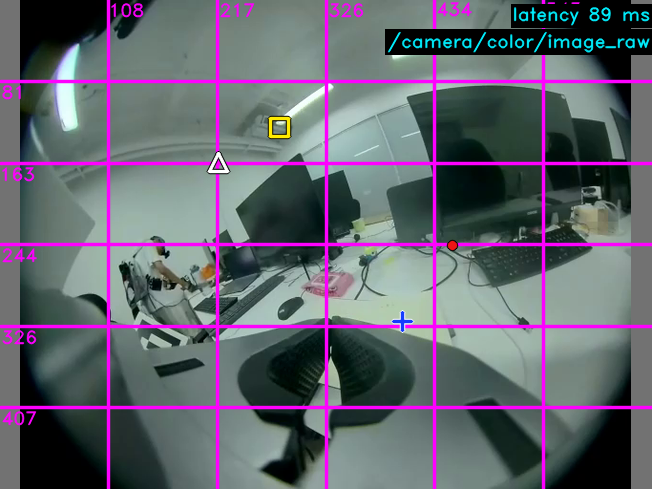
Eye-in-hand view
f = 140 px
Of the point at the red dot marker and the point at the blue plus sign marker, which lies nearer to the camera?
the point at the blue plus sign marker

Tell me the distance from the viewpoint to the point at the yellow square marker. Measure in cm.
282cm

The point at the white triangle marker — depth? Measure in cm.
242cm

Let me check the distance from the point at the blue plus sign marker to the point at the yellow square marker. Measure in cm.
415cm

